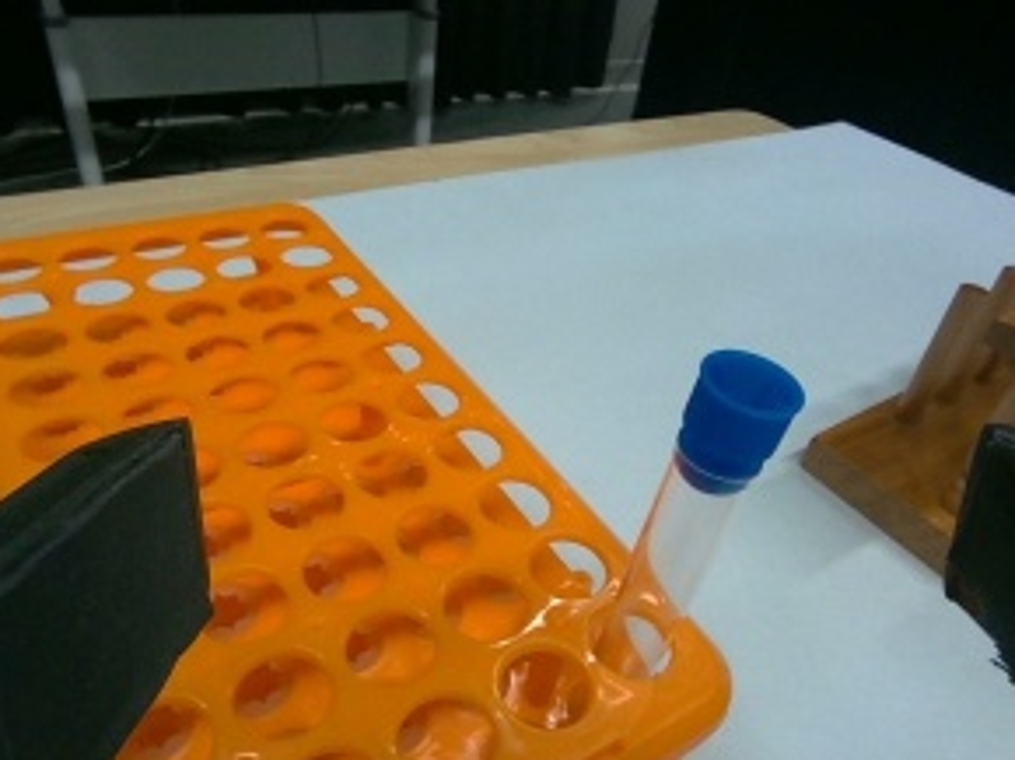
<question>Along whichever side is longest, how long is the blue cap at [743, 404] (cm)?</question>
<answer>2.2</answer>
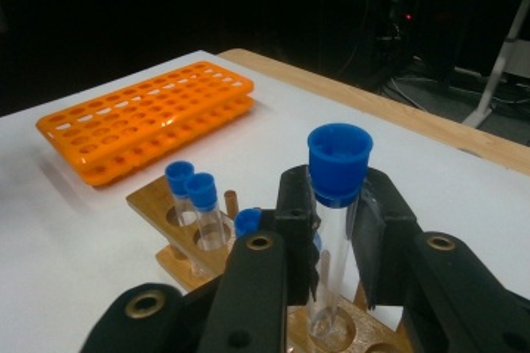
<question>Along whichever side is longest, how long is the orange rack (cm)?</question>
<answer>23.5</answer>
